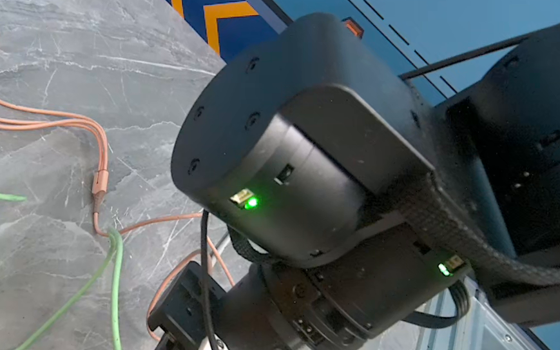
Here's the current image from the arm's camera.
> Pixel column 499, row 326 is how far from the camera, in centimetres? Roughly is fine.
~74 centimetres.
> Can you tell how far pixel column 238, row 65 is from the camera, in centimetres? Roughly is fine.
~17 centimetres.
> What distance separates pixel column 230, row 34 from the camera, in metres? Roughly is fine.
~0.72 metres.
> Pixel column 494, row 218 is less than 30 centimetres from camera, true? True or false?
True.
